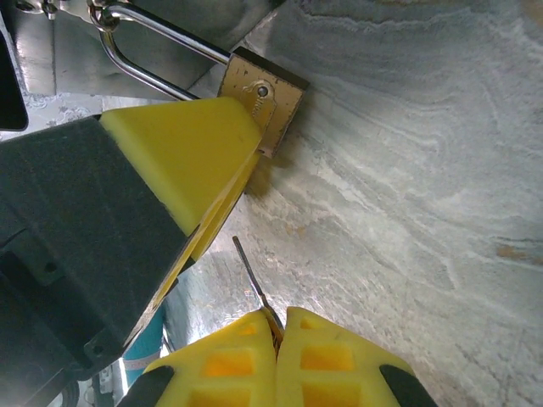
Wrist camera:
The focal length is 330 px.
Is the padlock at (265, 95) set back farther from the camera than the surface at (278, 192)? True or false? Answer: False
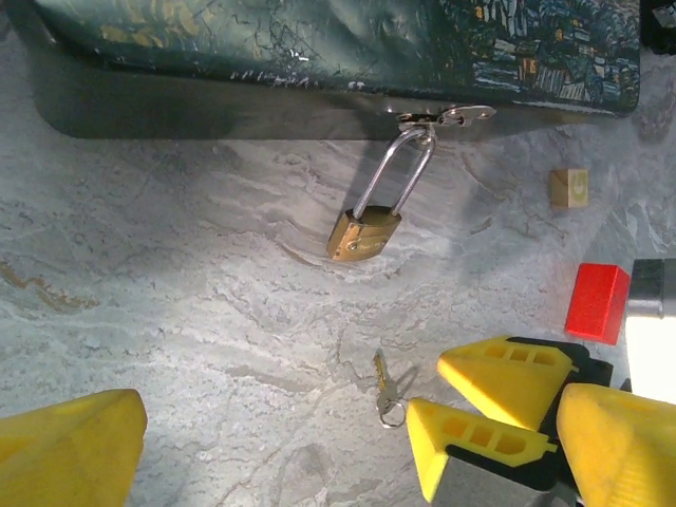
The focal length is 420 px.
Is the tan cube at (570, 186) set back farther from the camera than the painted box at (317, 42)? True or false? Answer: True
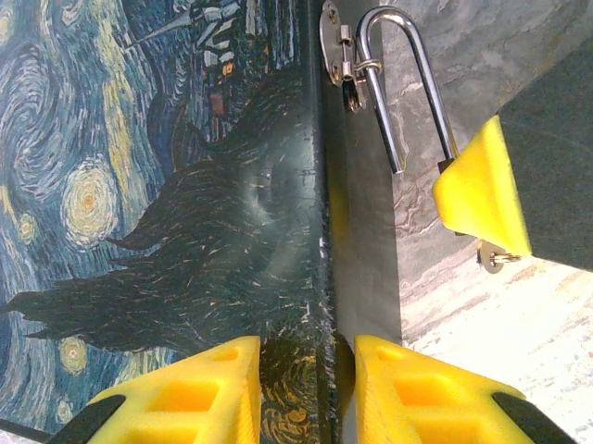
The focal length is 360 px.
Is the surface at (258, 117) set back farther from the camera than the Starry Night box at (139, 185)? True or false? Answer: False
